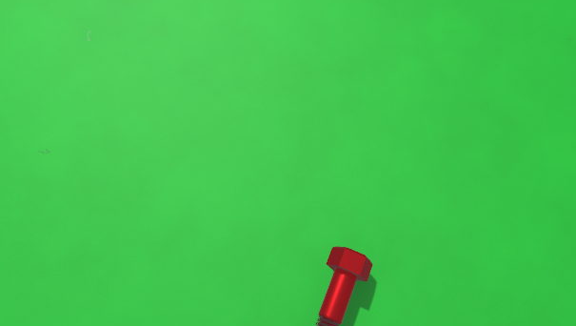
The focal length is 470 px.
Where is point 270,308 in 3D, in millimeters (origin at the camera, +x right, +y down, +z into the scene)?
(-9, 72, 238)

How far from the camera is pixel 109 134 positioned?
266 millimetres

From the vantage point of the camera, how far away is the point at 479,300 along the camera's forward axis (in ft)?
0.799

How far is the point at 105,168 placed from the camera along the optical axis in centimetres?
25.9

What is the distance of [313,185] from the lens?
0.855 feet

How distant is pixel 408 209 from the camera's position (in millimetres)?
258

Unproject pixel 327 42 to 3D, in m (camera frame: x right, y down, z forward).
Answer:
(0.024, -0.075, 0.292)

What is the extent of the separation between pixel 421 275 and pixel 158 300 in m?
0.134

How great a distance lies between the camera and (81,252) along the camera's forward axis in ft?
0.800

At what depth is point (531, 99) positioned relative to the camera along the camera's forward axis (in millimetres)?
284

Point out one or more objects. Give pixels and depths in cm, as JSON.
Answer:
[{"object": "bolt", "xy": [340, 289], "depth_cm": 22.8}]

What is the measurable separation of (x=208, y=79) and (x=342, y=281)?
14.0 centimetres

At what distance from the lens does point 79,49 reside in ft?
0.933

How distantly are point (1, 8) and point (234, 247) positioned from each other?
0.214 meters
